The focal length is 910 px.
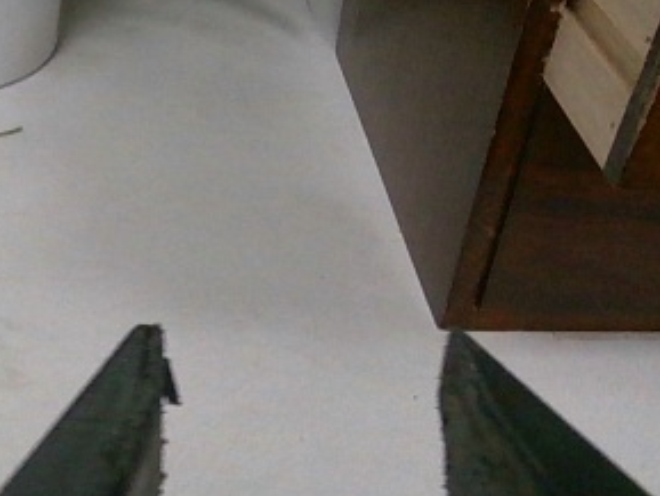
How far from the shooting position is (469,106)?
0.343m

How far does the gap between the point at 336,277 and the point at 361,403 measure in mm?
72

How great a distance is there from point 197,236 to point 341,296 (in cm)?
7.1

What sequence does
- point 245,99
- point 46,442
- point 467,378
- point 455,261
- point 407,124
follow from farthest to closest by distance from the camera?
1. point 245,99
2. point 407,124
3. point 455,261
4. point 467,378
5. point 46,442

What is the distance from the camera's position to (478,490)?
3.72 inches

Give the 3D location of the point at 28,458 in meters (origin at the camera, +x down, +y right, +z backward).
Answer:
(0.017, -0.025, -0.073)

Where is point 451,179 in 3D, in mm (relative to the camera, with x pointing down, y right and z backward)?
(-27, 46, -362)

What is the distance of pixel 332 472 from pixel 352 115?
0.252 meters

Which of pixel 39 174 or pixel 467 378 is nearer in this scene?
pixel 467 378

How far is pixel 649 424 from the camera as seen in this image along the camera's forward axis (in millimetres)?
354

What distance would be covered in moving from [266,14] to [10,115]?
21.1 cm

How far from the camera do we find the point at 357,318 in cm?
37.6

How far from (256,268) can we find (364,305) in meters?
0.048

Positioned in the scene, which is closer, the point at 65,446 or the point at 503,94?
the point at 65,446

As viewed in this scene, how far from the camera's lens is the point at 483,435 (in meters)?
0.093

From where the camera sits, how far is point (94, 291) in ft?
1.206

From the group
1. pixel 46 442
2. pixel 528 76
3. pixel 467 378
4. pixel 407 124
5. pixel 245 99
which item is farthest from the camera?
pixel 245 99

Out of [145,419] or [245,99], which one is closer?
[145,419]

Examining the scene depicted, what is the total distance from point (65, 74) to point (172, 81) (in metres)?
0.063

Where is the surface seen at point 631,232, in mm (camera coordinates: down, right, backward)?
(-6, 110, -353)

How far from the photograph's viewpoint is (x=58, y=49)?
1.752 ft

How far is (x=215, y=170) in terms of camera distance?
451 millimetres

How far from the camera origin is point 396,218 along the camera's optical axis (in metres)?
0.435
